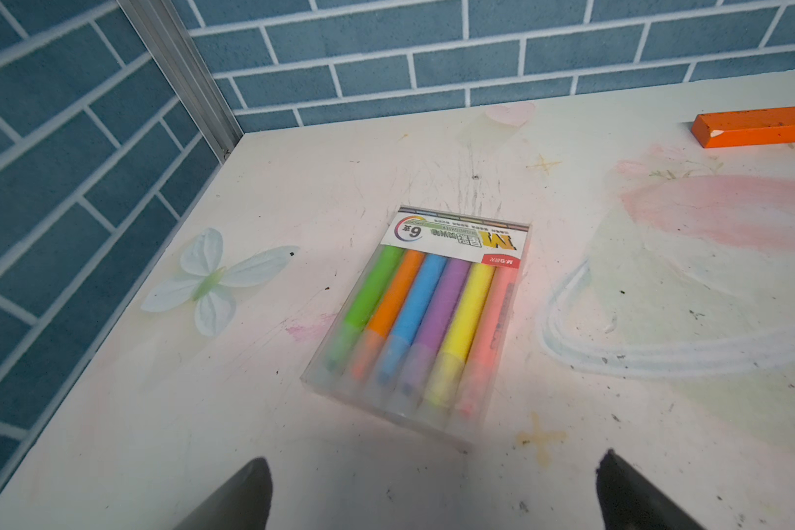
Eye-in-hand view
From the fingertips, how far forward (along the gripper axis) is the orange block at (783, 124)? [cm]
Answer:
It's 22.0 cm.
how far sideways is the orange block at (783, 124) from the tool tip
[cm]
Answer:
I'd say 27.6 cm right.
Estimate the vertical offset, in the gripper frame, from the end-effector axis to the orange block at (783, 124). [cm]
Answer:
The orange block at (783, 124) is 6.6 cm up.
